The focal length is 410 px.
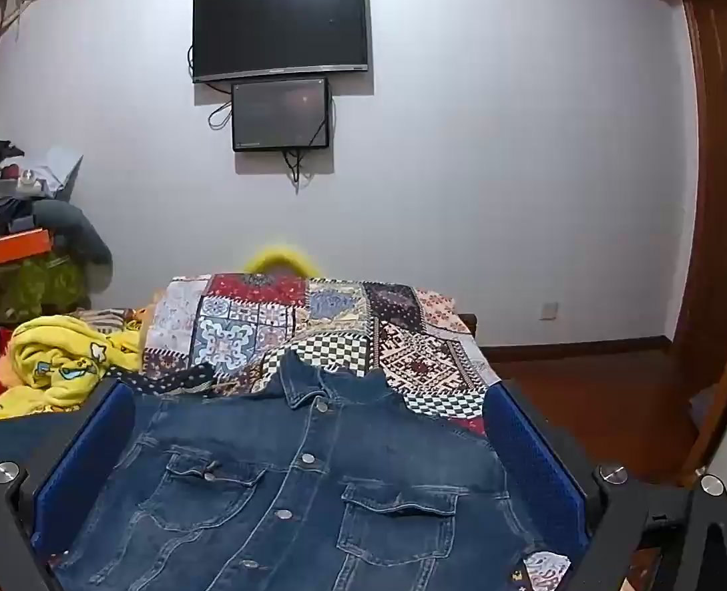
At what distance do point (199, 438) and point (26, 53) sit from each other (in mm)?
2274

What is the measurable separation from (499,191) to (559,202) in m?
0.30

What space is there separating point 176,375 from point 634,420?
1.66 meters

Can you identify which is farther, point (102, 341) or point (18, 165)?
point (18, 165)

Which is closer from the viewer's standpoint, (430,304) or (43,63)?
(430,304)

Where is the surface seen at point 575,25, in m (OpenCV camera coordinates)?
(1.023, -1.179, 1.399)

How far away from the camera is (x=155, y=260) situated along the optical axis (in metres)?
1.74

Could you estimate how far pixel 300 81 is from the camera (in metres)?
1.43

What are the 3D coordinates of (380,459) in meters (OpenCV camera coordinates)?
(0.027, 0.214, 0.509)

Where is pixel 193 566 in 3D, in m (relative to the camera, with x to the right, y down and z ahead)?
(-0.138, 0.244, 0.284)

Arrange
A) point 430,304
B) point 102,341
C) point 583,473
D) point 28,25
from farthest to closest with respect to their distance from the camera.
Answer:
point 28,25 → point 430,304 → point 102,341 → point 583,473

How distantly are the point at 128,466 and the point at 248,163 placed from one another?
1.41m

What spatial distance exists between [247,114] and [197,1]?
1.901ft

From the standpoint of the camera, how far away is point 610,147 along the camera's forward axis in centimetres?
158.8

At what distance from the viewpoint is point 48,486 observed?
2.32 inches

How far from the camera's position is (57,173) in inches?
57.52

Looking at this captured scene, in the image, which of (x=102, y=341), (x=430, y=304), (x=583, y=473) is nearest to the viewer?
(x=583, y=473)

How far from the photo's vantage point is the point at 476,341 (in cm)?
189.4

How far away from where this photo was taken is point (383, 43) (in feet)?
4.75

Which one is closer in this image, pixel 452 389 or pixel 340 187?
pixel 452 389

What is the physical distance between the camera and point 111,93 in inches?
57.67

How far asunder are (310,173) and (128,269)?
99.7 cm

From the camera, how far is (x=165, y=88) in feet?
4.85
